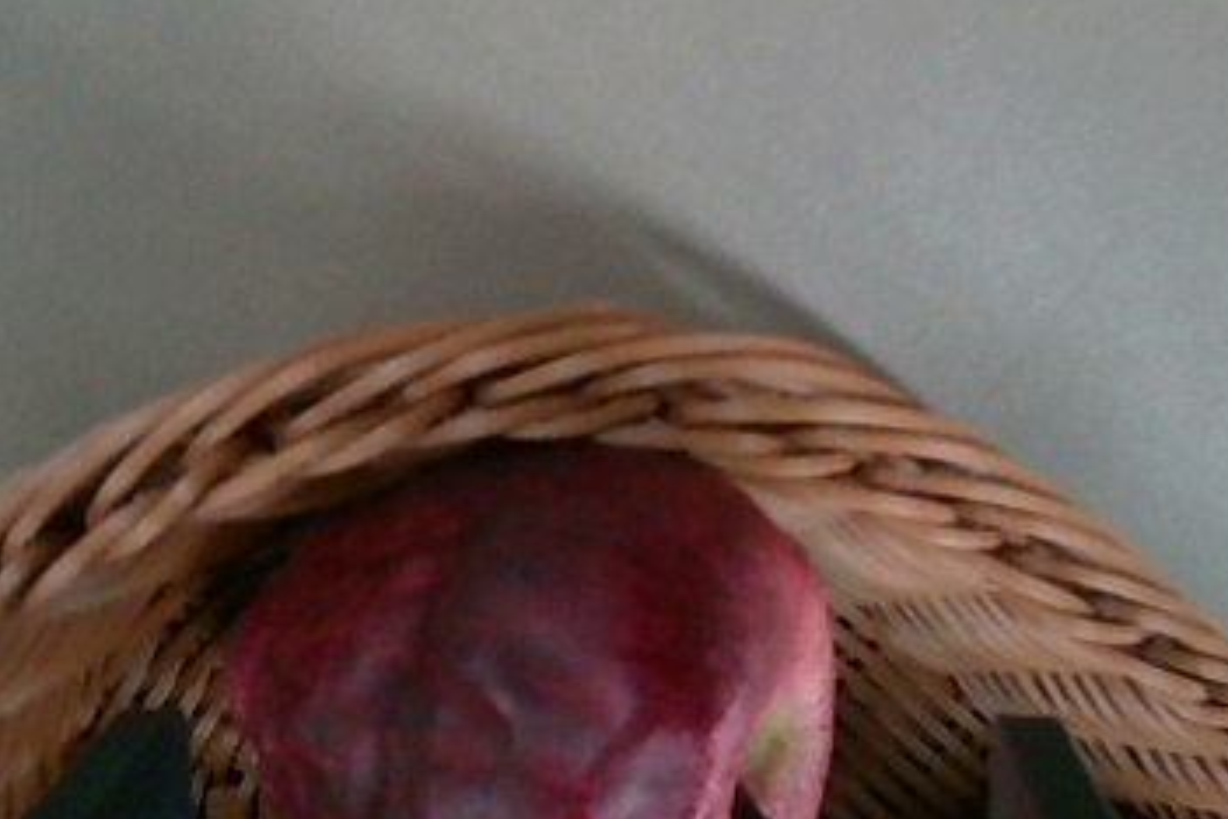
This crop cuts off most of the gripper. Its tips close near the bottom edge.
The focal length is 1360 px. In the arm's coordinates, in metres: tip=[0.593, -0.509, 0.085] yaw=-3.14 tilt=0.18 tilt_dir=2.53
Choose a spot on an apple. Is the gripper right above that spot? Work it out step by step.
Apple: at (544, 729)
Where the gripper would land: (590, 793)
Error right in the picture ≈ -0.005 m
Error up in the picture ≈ 0.013 m
Picture right, in the arm's axes = (cos(yaw), sin(yaw)) = (cos(-3.14), sin(-3.14)) = (-1.000, -0.002)
Picture up, in the arm's axes = (-sin(yaw), cos(yaw)) = (0.002, -1.000)
Move = error right × picture right + error up × picture up = -0.005 × (-1.000, -0.002) + 0.013 × (0.002, -1.000) = (0.005, -0.013) m
Goal = tip + move = (0.593, -0.509) + (0.005, -0.013) = (0.598, -0.522) m
Distance to move = √(0.005² + (-0.013)²) = 0.014 m
Lined up (within 0.02 m)? 0.014 < 0.02, so yes
